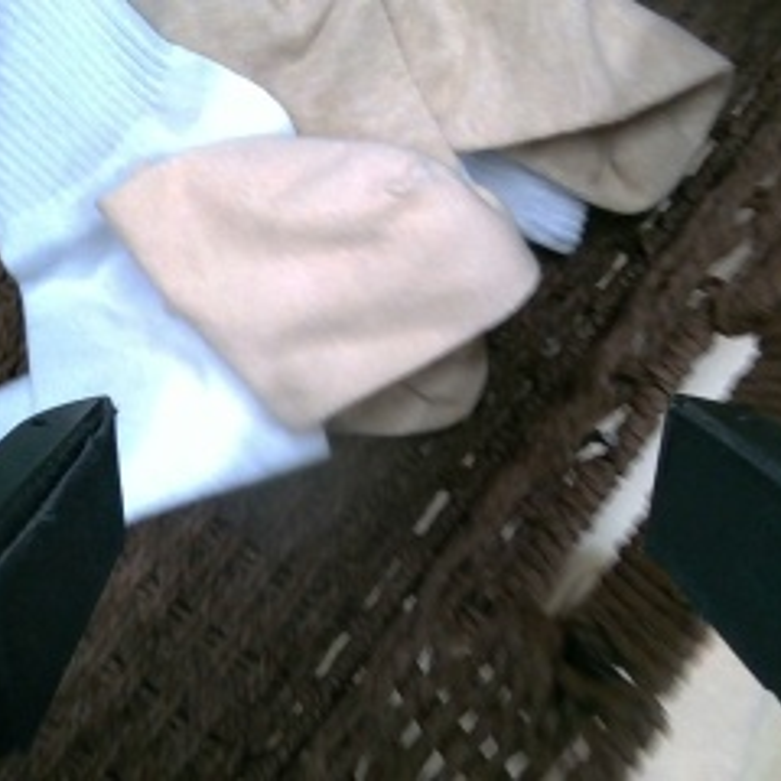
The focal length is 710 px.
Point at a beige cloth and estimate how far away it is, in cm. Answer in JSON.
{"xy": [320, 245], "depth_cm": 17.2}
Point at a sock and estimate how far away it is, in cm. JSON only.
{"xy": [541, 203], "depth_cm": 21.3}
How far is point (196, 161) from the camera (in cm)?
18.2
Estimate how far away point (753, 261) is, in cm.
16.2
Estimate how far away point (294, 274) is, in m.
0.175
